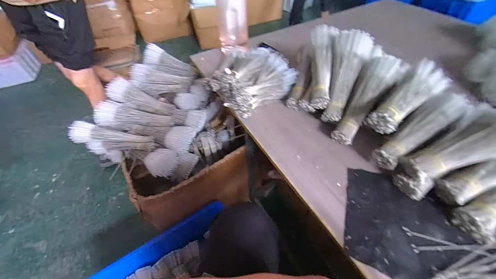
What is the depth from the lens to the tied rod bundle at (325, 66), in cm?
59.0
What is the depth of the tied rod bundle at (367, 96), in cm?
54.3
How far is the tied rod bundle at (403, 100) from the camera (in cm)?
49.3
